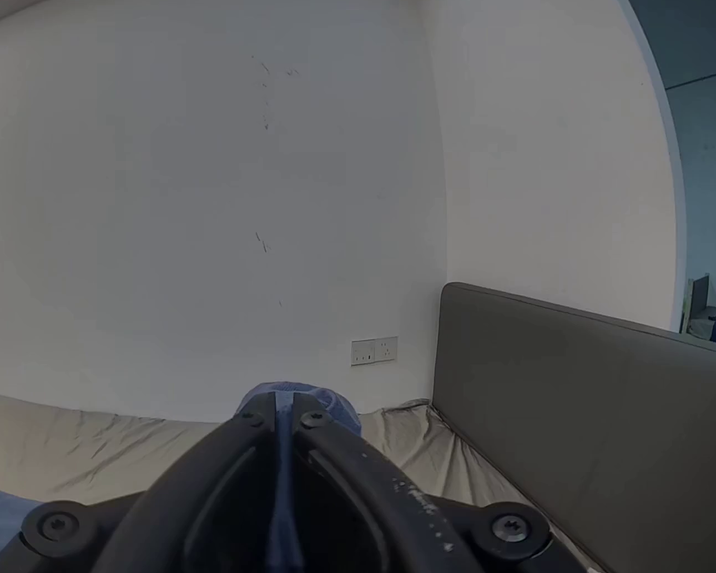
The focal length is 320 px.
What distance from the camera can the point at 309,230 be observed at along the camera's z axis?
1018mm

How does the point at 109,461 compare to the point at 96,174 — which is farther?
the point at 96,174

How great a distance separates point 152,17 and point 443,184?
1.326 m

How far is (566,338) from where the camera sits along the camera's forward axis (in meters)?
0.614

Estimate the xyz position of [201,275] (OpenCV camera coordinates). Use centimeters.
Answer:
(-50.0, -3.2, 92.8)

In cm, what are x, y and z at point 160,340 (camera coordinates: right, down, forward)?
(-65.5, 19.7, 90.8)

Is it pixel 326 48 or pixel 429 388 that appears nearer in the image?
pixel 326 48

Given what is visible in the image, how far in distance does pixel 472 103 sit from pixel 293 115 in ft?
2.032

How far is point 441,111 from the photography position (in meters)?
1.096

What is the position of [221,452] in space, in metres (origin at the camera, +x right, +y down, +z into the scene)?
(-0.033, 0.044, 0.069)

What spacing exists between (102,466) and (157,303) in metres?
0.570

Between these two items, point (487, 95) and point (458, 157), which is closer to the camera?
point (487, 95)

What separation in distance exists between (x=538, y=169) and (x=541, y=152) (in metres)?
0.044

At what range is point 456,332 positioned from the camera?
1.058m

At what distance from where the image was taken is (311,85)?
3.121 feet

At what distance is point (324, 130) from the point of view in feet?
3.240

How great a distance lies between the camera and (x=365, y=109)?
102.1 cm

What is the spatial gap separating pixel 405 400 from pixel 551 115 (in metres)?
1.088

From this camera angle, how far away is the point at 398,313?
1157 millimetres

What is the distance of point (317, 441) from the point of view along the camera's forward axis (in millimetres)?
79

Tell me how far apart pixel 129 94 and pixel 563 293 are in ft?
4.787
